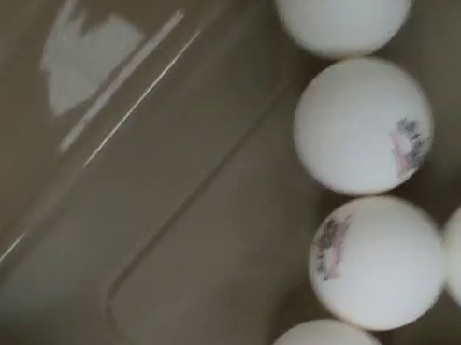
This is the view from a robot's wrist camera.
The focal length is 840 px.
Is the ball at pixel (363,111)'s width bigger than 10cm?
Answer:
no
